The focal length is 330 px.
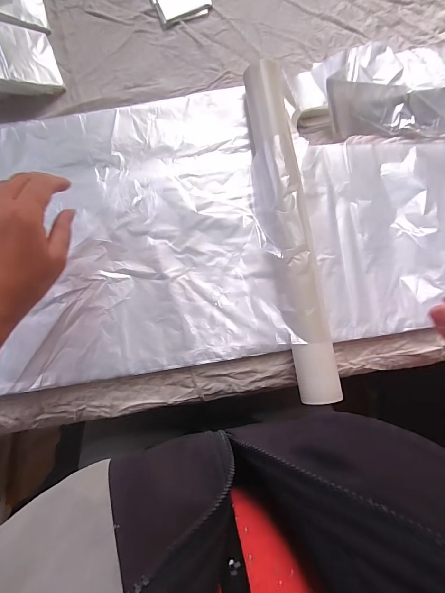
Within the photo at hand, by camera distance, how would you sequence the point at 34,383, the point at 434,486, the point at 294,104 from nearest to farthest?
1. the point at 434,486
2. the point at 34,383
3. the point at 294,104

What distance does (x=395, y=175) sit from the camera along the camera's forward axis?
0.381 meters

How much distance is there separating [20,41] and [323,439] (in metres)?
0.531

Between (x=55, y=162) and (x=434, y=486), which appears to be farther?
(x=55, y=162)

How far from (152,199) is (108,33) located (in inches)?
9.67

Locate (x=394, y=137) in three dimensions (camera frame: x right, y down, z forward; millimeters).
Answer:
(198, -185, 399)

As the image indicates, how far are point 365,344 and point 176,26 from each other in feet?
1.475

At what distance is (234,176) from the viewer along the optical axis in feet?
1.256

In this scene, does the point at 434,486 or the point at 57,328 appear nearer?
the point at 434,486

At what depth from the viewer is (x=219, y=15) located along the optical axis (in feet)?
1.373

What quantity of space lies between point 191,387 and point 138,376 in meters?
0.058

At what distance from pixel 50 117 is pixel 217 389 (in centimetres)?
37.9

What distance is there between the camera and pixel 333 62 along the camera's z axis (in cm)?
38.4

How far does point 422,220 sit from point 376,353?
151mm

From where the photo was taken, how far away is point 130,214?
1.209 feet

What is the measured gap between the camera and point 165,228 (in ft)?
1.208

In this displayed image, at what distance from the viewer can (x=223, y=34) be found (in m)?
0.414

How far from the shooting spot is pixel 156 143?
0.387m

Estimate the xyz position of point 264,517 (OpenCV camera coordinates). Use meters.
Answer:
(0.027, 0.145, 0.222)

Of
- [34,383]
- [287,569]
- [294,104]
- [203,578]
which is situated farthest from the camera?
[294,104]

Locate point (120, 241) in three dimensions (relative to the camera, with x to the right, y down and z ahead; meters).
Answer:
(-0.115, -0.062, 0.367)

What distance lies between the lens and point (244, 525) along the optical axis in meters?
0.215

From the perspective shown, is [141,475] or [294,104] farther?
[294,104]
